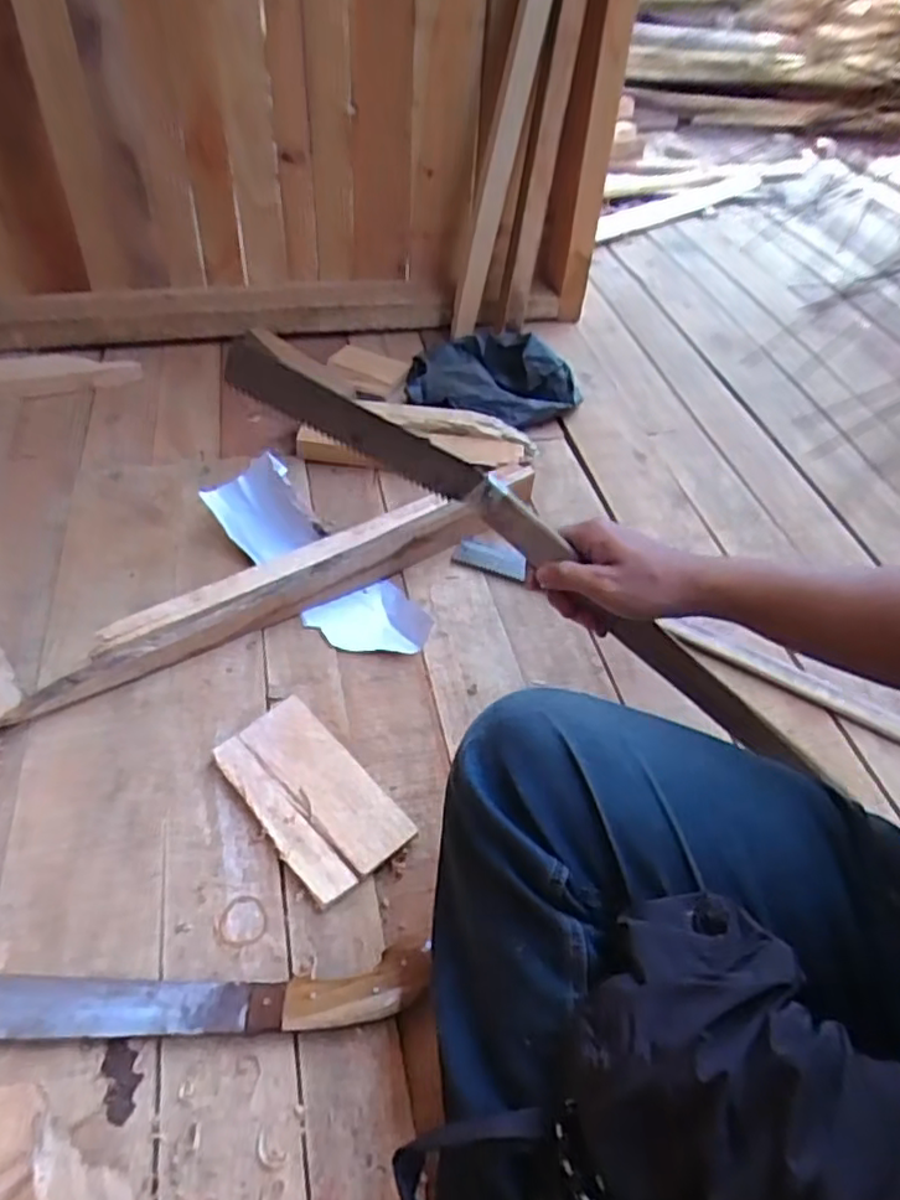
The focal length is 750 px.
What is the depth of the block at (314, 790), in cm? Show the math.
Endpoints: (252, 722), (373, 873)
Real size ~ 16.8 cm
Size in pixels = sqrt((373 - 252)**2 + (873 - 722)**2) = 193 px
Depth = focal length * real size / size in pixels = 750 * 16.8 / 193 = 65.3 cm
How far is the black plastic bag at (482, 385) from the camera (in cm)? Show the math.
Endpoints: (413, 358), (581, 399)
Real size ~ 25.0 cm
Size in pixels = sqrt((581 - 413)**2 + (399 - 358)**2) = 173 px
Depth = focal length * real size / size in pixels = 750 * 25.0 / 173 = 108.4 cm
